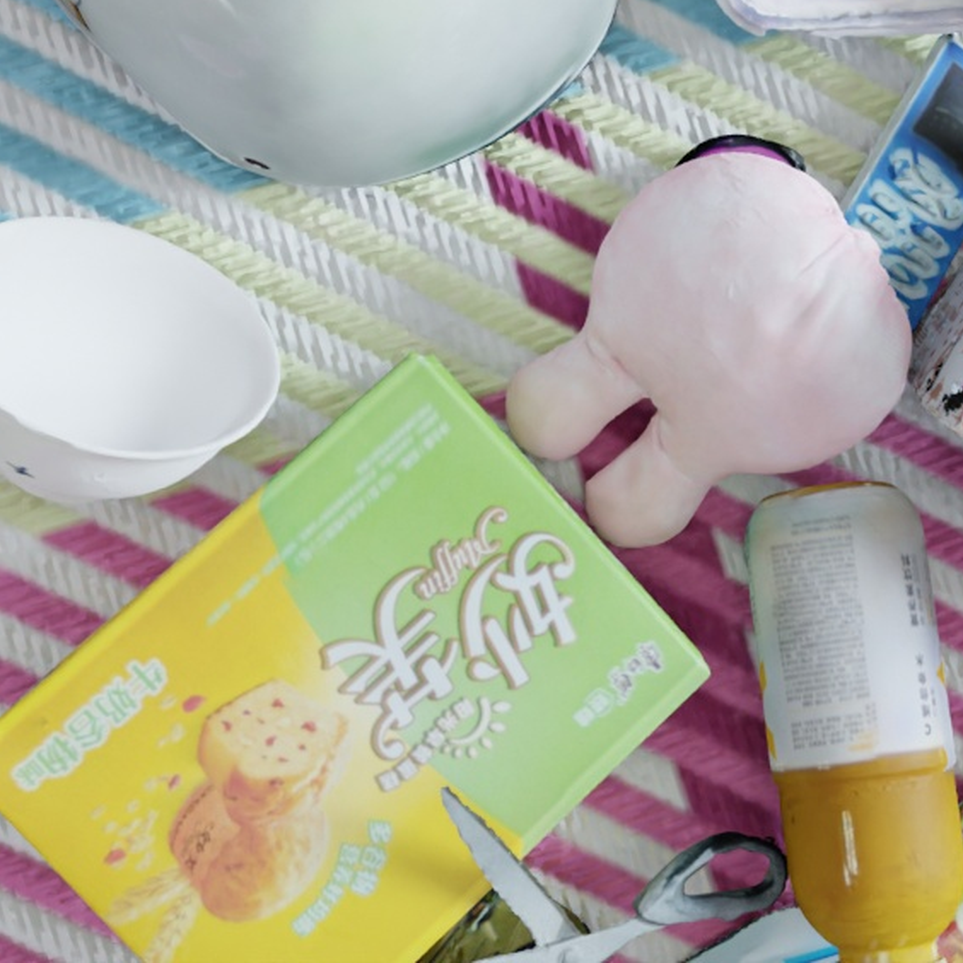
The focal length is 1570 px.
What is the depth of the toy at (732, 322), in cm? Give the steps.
Endpoints: (533, 455), (829, 192)
Physical span ≈ 14.6 cm
Span in the image = √((829 − 533)² + (455 − 192)²) = 396 px
Depth = focal length × physical span / span in the image = 1570 × 14.6 / 396 = 57.9 cm
